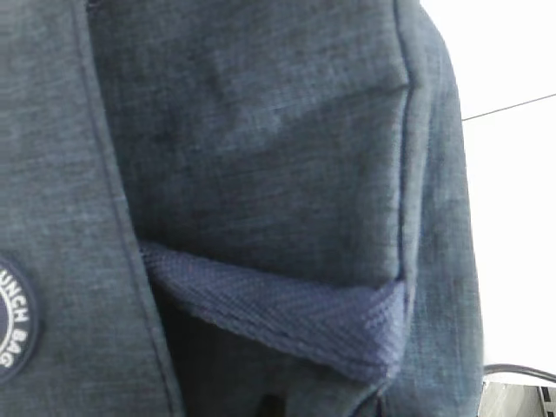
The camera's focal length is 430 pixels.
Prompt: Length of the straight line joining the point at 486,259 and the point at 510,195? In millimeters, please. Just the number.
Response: 102

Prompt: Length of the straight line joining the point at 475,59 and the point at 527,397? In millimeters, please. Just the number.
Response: 2800

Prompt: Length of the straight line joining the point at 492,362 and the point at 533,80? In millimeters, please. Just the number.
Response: 417

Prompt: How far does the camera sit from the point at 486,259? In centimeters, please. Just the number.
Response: 64.2

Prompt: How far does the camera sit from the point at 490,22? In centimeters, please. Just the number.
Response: 59.2

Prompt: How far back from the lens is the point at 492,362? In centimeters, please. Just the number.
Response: 65.9

